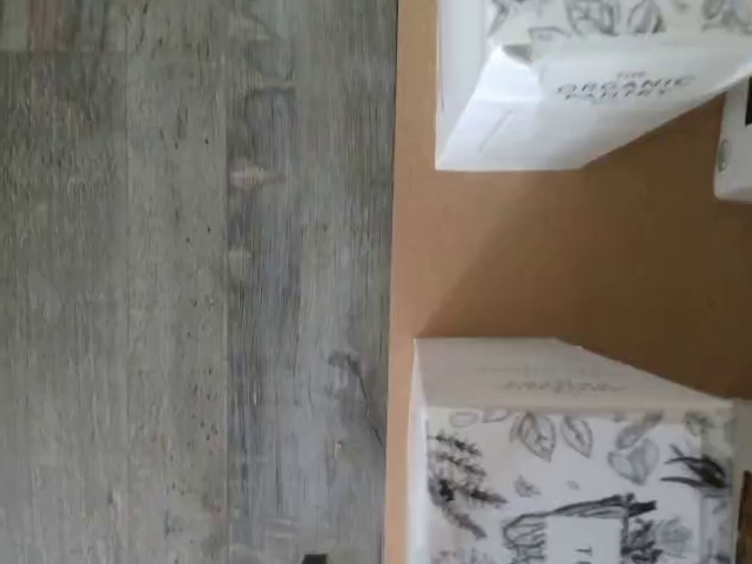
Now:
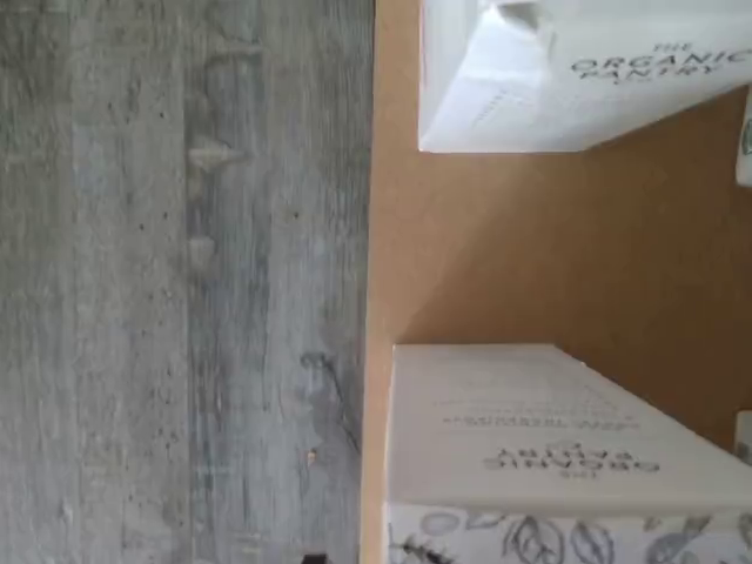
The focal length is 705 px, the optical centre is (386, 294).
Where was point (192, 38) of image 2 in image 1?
[234, 74]
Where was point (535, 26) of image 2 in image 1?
[530, 60]
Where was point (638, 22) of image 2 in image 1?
[603, 56]
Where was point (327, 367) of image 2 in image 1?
[352, 366]
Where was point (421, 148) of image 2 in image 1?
[437, 167]
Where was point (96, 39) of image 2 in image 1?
[150, 75]
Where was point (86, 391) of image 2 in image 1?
[136, 388]
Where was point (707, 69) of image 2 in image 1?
[661, 92]
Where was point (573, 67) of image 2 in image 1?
[560, 90]
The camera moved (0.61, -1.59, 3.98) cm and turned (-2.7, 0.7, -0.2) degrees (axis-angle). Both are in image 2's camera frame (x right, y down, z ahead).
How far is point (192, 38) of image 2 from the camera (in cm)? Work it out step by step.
In image 1: (234, 74)
Lens distortion: small
With the camera's turn undone = (234, 74) rotated by (2.7, -0.7, 0.2) degrees = (223, 36)
Parallax in x = 223 − 192 = 31 px
Pixels from centre = 223 − 386 = -163 px
Depth = (focal length × move right − pixels from centre × move ahead) / parallax = (705 × 0.61 − (-163) × 3.98) / 31 = (430.05 − (-648.74)) / 31 = 1078.79 / 31 = 34.8 cm
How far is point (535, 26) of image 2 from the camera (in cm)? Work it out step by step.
In image 1: (530, 60)
Lens distortion: small
With the camera's turn undone = (530, 60) rotated by (2.7, -0.7, 0.2) degrees = (524, 24)
Parallax in x = 524 − 535 = -11 px
Pixels from centre = 524 − 386 = 138 px
Depth = (focal length × move right − pixels from centre × move ahead) / parallax = (705 × 0.61 − 138 × 3.98) / (-11) = (430.05 − 549.24) / (-11) = -119.19 / (-11) = 10.8 cm
